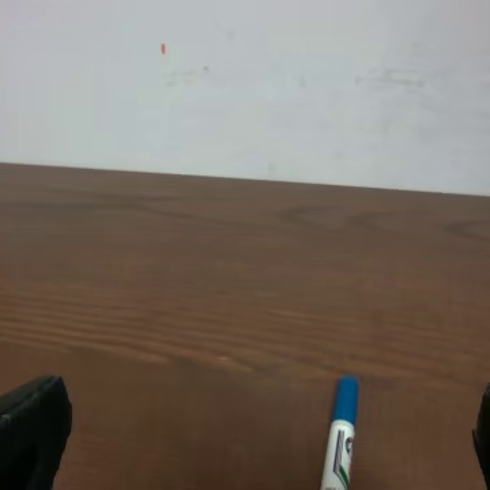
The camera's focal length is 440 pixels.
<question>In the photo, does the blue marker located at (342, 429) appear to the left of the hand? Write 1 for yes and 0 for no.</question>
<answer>0</answer>
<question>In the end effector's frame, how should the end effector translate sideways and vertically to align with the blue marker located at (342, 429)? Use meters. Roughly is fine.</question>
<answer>Go 0.04 m right and 0.15 m down.</answer>
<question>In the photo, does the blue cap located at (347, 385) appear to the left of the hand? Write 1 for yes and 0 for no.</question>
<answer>0</answer>
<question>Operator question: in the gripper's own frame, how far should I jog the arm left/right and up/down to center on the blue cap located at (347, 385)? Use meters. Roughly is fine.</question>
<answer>Shift 0.05 m right and 0.15 m down.</answer>
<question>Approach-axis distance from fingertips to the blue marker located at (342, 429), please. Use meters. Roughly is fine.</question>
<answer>0.12 m along the approach axis.</answer>
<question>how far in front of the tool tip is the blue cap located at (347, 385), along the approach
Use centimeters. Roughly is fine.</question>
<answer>Close to 16 cm.</answer>
